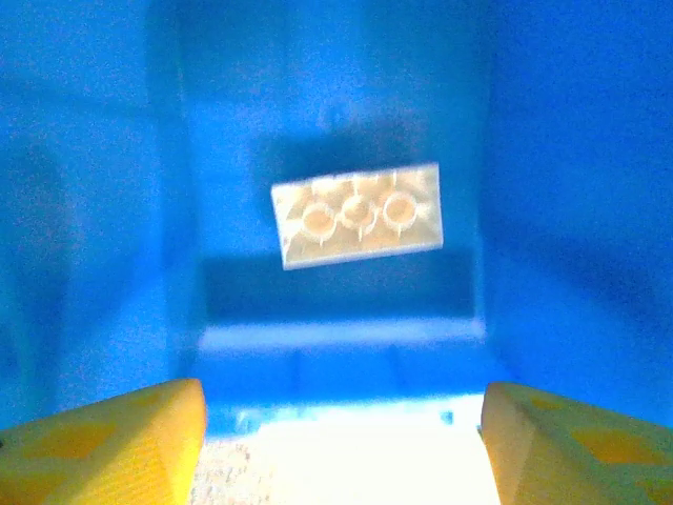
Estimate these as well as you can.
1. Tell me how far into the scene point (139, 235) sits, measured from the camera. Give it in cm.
12.7 cm.
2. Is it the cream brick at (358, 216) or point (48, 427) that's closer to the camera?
Point (48, 427).
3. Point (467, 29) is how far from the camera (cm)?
16.5 cm.
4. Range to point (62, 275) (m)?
0.092 m.
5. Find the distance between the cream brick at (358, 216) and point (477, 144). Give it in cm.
6.4 cm.
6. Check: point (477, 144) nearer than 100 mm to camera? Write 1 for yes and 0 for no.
0
